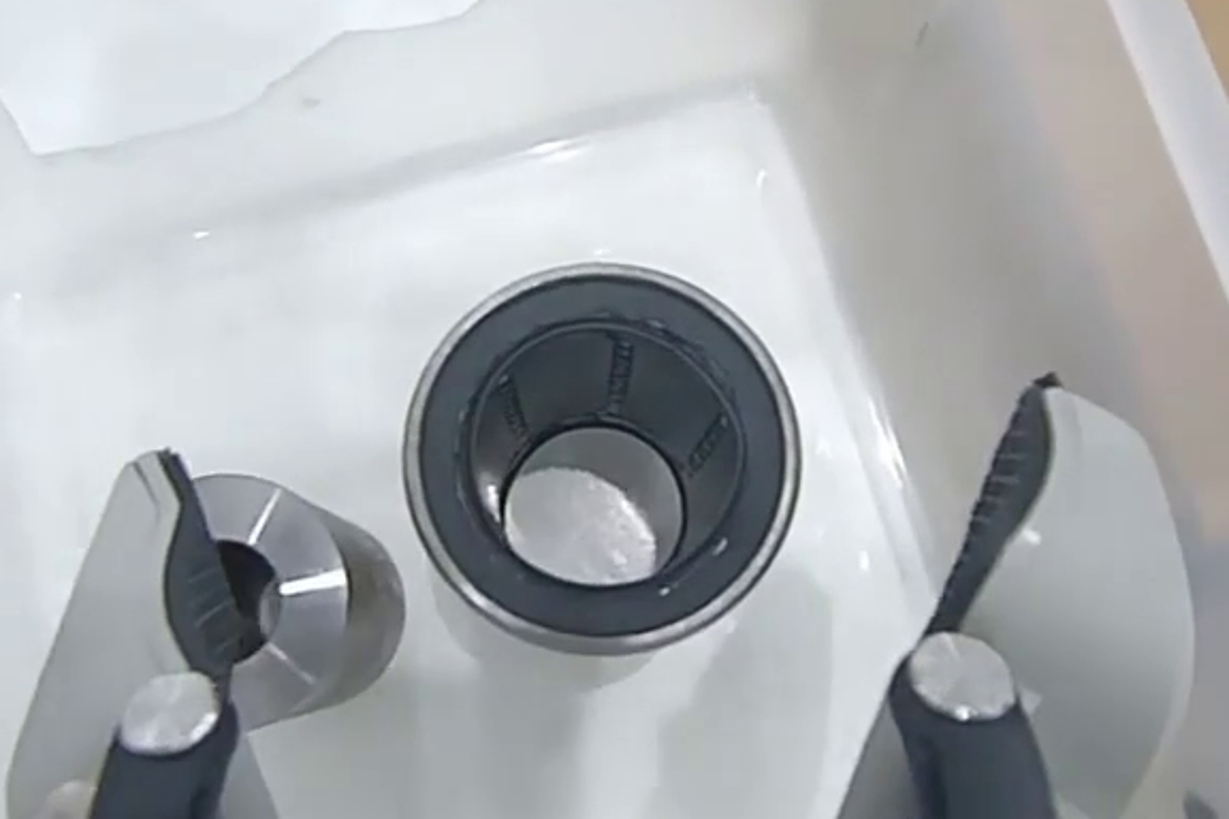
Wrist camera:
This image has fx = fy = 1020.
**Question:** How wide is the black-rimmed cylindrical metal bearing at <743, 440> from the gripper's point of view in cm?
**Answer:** 5.1

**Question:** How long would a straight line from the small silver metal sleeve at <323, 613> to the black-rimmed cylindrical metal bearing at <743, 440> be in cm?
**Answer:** 6.5

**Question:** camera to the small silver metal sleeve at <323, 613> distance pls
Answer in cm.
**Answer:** 14.6

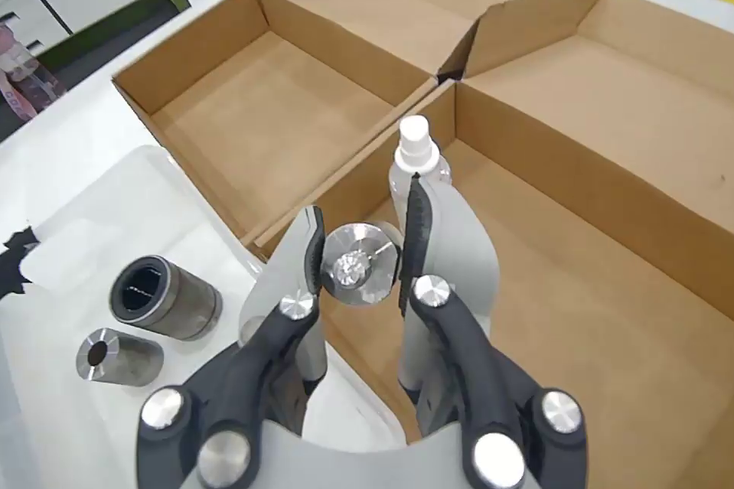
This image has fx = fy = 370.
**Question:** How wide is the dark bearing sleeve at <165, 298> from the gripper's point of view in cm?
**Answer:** 5.3

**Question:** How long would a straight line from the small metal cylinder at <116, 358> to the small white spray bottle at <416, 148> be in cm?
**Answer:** 26.4

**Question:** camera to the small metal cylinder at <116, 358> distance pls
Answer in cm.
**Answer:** 26.1

